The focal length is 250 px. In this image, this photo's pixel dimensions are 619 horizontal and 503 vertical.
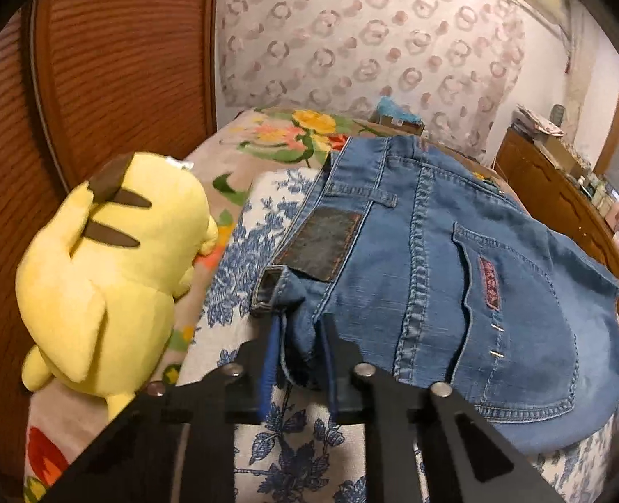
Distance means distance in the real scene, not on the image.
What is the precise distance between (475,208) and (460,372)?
0.502ft

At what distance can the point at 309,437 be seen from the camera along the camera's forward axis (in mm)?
97

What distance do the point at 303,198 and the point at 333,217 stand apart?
0.043 meters

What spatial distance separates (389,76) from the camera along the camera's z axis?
4.598 ft

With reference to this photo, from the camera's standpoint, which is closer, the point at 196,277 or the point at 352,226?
the point at 352,226

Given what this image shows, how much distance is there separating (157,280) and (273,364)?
0.294 meters

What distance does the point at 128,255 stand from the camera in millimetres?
266

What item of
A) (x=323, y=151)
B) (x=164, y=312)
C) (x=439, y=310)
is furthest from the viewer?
(x=323, y=151)

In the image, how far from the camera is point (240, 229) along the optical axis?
6.98 inches

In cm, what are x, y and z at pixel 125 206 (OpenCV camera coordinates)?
(-24.6, -6.2, 27.0)

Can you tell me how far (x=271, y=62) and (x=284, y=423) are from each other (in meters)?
1.955

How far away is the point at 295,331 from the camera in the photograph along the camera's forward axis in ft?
0.367

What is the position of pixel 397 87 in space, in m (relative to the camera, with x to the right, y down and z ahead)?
(0.642, -1.179, 1.450)

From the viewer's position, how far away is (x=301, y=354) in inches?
4.21

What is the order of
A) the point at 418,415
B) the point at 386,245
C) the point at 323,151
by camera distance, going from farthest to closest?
1. the point at 323,151
2. the point at 386,245
3. the point at 418,415

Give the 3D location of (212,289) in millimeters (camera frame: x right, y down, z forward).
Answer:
(-59, 23, 143)

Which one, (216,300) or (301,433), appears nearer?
(301,433)

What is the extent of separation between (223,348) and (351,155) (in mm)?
190

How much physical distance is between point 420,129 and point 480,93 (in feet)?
2.157

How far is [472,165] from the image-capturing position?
108.9 centimetres

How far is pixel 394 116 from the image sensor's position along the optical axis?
1.504 m

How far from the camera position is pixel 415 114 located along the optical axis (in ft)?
5.153

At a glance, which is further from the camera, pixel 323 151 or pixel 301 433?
pixel 323 151
